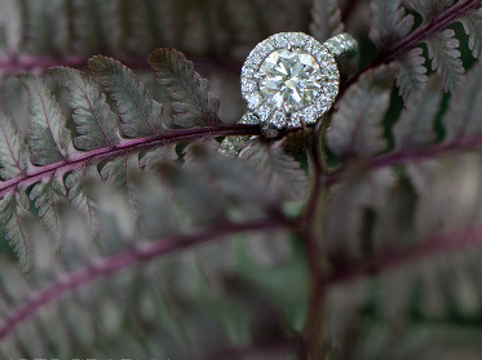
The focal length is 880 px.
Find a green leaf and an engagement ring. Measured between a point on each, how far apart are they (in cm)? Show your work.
Green leaf: at (324, 5), depth ≈ 9.4 cm
Engagement ring: at (290, 83), depth ≈ 9.1 cm
Gap across the image ≈ 0.9 cm
Depth gap = 9.4 − 9.1 = 0.3 cm
Distance = √(gap across the image² + depth gap²) = √(0.9² + 0.3²) = 0.9 cm
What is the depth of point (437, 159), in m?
0.092
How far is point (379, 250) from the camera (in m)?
0.106
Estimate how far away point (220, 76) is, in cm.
10.6
